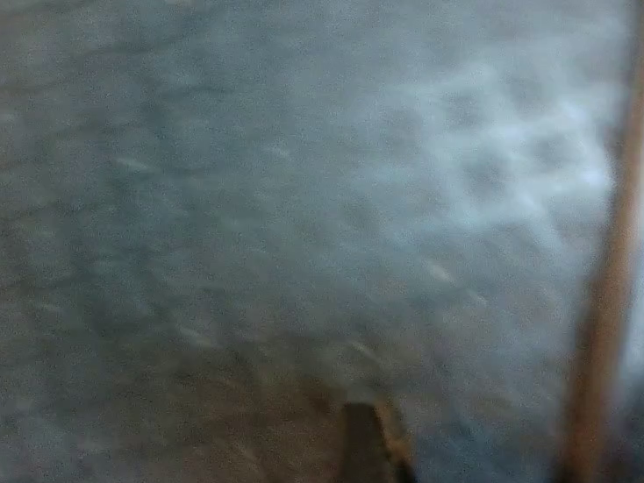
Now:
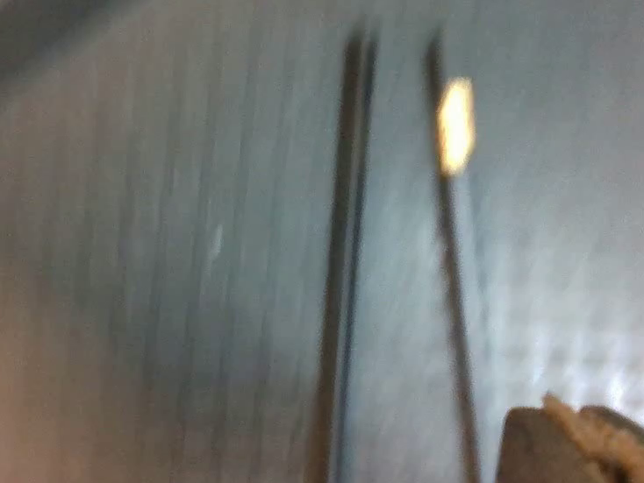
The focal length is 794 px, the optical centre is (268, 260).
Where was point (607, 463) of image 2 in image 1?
on the gripper
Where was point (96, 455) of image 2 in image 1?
out of view
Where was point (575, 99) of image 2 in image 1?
out of view
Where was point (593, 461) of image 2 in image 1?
on the gripper
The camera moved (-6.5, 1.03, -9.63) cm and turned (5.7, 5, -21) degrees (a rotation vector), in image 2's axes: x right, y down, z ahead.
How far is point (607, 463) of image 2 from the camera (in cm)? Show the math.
In image 1: it moves with the camera, so can't triangulate
Depth by eye: about 9.3 cm
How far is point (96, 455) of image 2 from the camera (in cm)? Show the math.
In image 1: out of view, so can't triangulate
Depth by eye: about 22.4 cm
